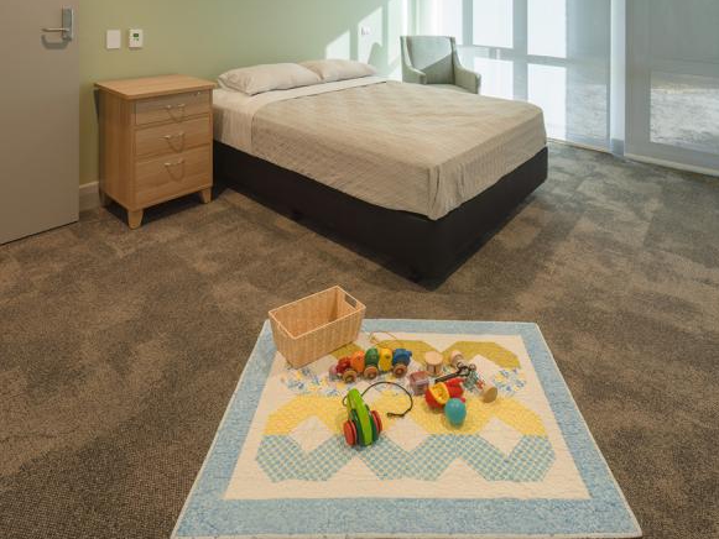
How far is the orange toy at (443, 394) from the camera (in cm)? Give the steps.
Opposite edges: (424, 399), (464, 389)
True size ≈ 13.9 cm
Apparent size = √((464 - 424)² + (399 - 389)²) = 41 px
Focal length ≈ 520 px
Depth = focal length × true size / apparent size = 520 × 13.9 / 41 = 176.3 cm
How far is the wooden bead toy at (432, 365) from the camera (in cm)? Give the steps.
Opposite edges: (434, 350), (434, 376)
True size ≈ 9.5 cm
Apparent size = 376 - 350 = 26 px
Depth = focal length × true size / apparent size = 520 × 9.5 / 26 = 190.0 cm
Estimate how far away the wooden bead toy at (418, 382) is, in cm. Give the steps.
Opposite edges: (419, 370), (419, 395)
True size ≈ 8.9 cm
Apparent size = 395 - 370 = 25 px
Depth = focal length × true size / apparent size = 520 × 8.9 / 25 = 185.1 cm
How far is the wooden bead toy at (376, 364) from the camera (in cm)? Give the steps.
Opposite edges: (331, 368), (411, 360)
True size ≈ 29.4 cm
Apparent size = √((411 - 331)² + (368 - 360)²) = 80 px
Depth = focal length × true size / apparent size = 520 × 29.4 / 80 = 191.1 cm
